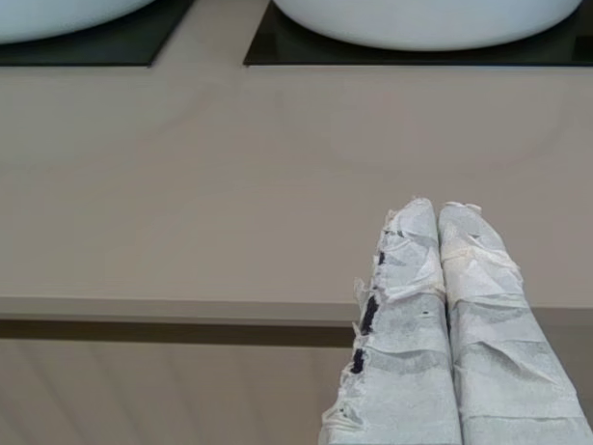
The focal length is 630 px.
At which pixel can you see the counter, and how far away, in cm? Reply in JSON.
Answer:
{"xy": [152, 186], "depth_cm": 40.2}

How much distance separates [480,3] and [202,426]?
0.367 meters

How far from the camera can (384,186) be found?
1.257ft

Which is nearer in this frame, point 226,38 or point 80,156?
point 80,156

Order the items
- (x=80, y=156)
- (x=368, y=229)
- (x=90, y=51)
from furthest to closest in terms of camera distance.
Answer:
(x=90, y=51) > (x=80, y=156) > (x=368, y=229)

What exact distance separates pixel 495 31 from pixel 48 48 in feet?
1.215

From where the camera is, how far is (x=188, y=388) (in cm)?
36.0

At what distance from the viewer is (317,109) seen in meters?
0.458

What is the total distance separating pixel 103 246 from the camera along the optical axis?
1.189 ft

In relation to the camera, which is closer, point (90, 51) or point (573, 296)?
point (573, 296)

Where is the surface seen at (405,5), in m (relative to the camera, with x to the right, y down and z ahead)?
(0.086, -0.167, 0.485)

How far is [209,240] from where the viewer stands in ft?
1.171

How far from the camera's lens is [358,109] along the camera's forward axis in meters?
0.454

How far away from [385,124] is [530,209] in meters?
0.127

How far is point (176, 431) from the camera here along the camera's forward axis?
38.8cm

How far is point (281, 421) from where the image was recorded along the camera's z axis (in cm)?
37.5

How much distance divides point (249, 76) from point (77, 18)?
179 mm

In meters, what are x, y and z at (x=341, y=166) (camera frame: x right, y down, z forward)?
(0.030, -0.035, 0.403)
